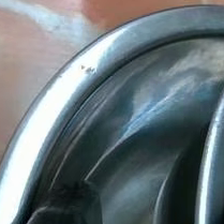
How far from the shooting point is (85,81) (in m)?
0.111

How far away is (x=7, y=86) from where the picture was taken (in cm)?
14.5

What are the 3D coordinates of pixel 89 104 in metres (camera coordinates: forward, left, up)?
(0.116, 0.006, 0.002)

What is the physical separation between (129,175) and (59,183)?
0.026 m

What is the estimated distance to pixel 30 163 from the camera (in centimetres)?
9.7

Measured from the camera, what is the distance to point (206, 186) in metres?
0.076

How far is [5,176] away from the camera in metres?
0.098

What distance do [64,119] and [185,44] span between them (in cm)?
4.7

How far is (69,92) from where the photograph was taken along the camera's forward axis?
108 mm

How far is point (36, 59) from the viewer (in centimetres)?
15.4

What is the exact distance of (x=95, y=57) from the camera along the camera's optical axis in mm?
116

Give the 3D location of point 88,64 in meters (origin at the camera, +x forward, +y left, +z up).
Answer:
(0.114, 0.006, 0.012)

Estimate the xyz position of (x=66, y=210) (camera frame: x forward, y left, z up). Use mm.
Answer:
(74, 8, -17)

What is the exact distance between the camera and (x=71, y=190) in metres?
0.082

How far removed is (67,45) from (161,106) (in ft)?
0.169

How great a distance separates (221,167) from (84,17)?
0.356ft
